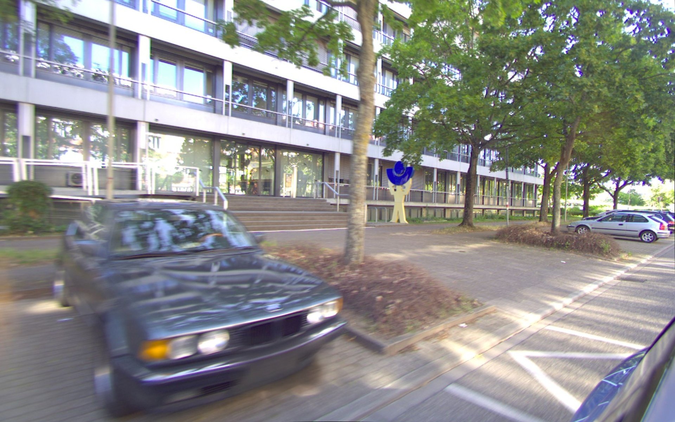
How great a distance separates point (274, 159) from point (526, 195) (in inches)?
1487

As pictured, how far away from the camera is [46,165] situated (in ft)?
45.6

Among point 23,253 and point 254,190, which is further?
point 254,190

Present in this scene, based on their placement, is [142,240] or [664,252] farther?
[664,252]

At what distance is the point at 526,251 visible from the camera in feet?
34.2

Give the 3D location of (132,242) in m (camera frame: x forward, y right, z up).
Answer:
(4.08, -2.34, -0.40)

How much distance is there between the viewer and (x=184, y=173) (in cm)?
1769

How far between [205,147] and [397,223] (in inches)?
429

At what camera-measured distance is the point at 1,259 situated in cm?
607

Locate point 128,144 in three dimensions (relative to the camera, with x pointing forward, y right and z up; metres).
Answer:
(15.86, -9.27, 2.76)

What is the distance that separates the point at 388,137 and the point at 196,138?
1008 centimetres

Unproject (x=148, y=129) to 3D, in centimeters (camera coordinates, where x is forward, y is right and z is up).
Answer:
(1671, -884, 356)

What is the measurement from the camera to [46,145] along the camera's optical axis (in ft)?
45.5

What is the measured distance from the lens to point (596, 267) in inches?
346

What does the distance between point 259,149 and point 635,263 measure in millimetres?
19087

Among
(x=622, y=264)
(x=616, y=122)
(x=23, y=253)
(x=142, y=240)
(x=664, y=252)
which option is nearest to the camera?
(x=142, y=240)

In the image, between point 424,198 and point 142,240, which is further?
point 424,198

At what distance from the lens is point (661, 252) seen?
12.7 meters

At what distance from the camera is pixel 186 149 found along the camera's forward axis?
17.8 m

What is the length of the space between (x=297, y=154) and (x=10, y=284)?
18028mm

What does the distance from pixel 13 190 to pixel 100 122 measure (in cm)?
700

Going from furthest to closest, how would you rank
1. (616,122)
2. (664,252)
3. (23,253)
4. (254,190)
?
(254,190) > (664,252) > (616,122) > (23,253)

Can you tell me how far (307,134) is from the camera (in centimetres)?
2059
